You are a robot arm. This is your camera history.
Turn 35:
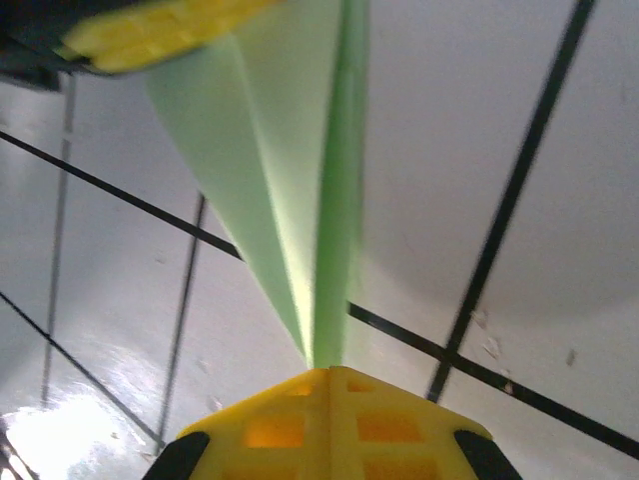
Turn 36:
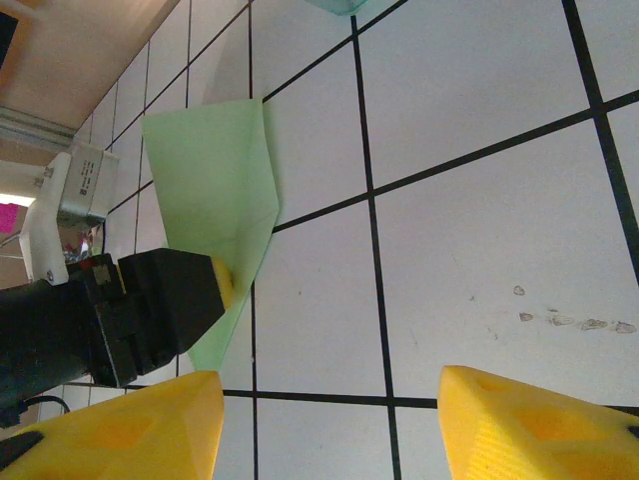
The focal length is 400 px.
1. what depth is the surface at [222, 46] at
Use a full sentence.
Seen from the camera, the surface at [222, 46] lies at a depth of 343 millimeters.
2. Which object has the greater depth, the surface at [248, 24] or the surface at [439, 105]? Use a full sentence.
Of the surface at [248, 24] and the surface at [439, 105], the camera is farther from the surface at [248, 24].
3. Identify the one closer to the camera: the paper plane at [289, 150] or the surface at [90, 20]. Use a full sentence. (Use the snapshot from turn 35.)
Depth-wise, of the paper plane at [289, 150] and the surface at [90, 20], the nearer is the surface at [90, 20].
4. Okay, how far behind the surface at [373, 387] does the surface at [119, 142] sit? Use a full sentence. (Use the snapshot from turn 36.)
The surface at [119, 142] is farther from the camera than the surface at [373, 387] by 314 millimeters.
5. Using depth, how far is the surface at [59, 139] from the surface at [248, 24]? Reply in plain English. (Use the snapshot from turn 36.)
Straight-line distance, the surface at [59, 139] to the surface at [248, 24]: 546 millimeters.
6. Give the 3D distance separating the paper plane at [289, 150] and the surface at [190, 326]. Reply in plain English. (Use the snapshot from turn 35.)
Straight-line distance, the paper plane at [289, 150] to the surface at [190, 326]: 83 millimeters.
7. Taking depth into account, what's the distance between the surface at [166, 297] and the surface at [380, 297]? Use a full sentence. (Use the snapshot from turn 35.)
As the crow flies, the surface at [166, 297] to the surface at [380, 297] is 96 millimeters.
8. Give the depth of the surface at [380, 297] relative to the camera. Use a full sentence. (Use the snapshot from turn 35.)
The surface at [380, 297] appears at a camera distance of 113 millimeters.
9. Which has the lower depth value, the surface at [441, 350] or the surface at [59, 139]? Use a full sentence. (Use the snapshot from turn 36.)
The nearer to the camera, of the surface at [441, 350] and the surface at [59, 139], is the surface at [441, 350].
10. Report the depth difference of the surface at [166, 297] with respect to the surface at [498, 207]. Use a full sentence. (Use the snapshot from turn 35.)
Relative to the camera, the surface at [166, 297] is deeper than the surface at [498, 207] by 69 millimeters.
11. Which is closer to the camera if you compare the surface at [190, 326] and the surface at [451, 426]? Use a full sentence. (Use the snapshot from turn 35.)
When the surface at [190, 326] and the surface at [451, 426] are compared by distance to the camera, the closer is the surface at [451, 426].
